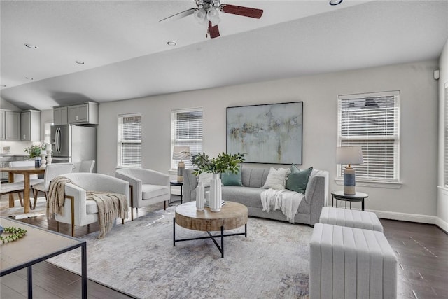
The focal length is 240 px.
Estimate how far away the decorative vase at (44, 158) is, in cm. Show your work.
Edge pixels: (44, 149), (43, 167)
Actual span ≈ 35.0 cm
Apparent span = √((44 − 43)² + (167 − 149)²) = 18 px
Distance from the camera = focal length × actual span ÷ apparent span = 240 × 35.0 ÷ 18 = 466.7 cm
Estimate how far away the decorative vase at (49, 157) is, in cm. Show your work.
Edge pixels: (48, 147), (48, 164)
Actual span ≈ 37.1 cm
Apparent span = 164 − 147 = 17 px
Distance from the camera = focal length × actual span ÷ apparent span = 240 × 37.1 ÷ 17 = 523.8 cm
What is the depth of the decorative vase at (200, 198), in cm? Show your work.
Edge pixels: (200, 181), (200, 211)
Actual span ≈ 35.0 cm
Apparent span = 211 − 181 = 30 px
Distance from the camera = focal length × actual span ÷ apparent span = 240 × 35.0 ÷ 30 = 280.0 cm
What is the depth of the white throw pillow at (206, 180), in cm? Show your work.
Edge pixels: (205, 172), (205, 187)
Actual span ≈ 28.5 cm
Apparent span = 187 − 172 = 15 px
Distance from the camera = focal length × actual span ÷ apparent span = 240 × 28.5 ÷ 15 = 456.0 cm
